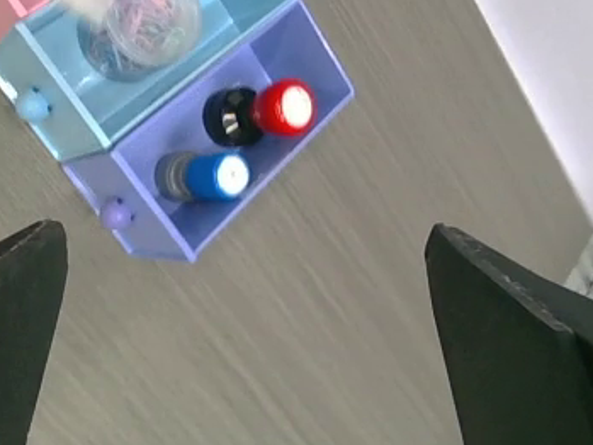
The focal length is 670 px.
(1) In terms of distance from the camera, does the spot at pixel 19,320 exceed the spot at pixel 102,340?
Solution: No
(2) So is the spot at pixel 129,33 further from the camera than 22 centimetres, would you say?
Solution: Yes
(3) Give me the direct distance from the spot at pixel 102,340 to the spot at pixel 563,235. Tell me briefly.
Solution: Straight line: 49.4 centimetres.
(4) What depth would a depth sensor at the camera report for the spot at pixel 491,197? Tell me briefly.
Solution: It's 63.4 centimetres away.
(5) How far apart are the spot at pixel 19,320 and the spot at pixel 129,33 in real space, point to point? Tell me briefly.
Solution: approx 28.2 centimetres
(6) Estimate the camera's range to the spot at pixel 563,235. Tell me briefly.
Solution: 70.0 centimetres from the camera.
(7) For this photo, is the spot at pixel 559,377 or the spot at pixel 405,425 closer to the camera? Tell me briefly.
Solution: The spot at pixel 559,377 is the nearer one.
